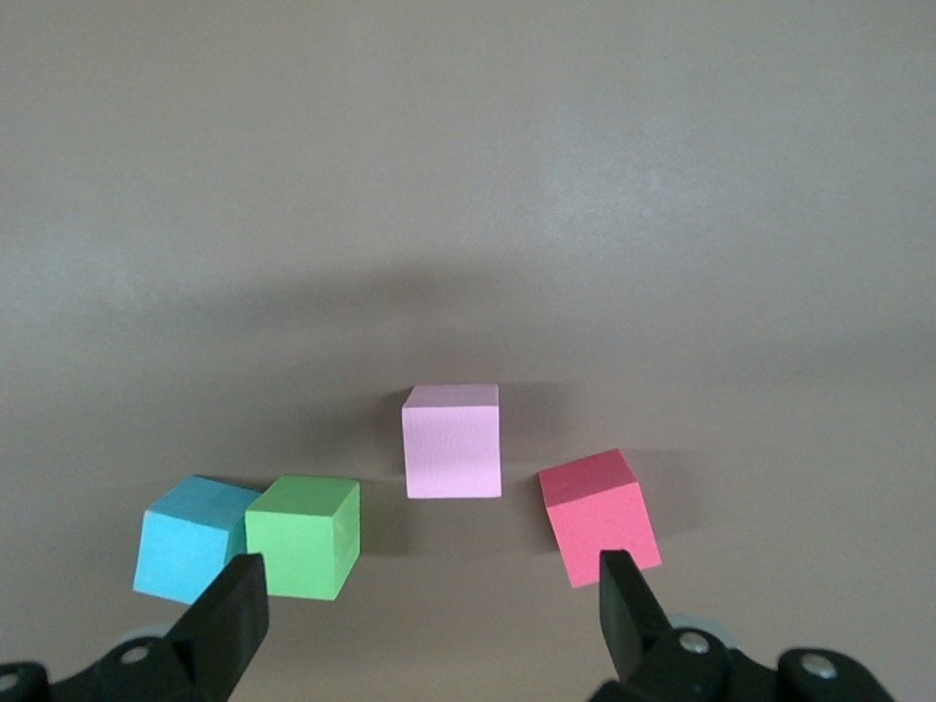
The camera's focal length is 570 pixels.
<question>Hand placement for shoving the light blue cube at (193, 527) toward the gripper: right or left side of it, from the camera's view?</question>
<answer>left</answer>
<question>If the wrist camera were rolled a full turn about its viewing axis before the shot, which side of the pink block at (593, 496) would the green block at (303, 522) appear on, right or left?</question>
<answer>left</answer>
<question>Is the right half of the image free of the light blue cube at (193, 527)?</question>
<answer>yes</answer>
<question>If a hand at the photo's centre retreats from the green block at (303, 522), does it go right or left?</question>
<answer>right</answer>
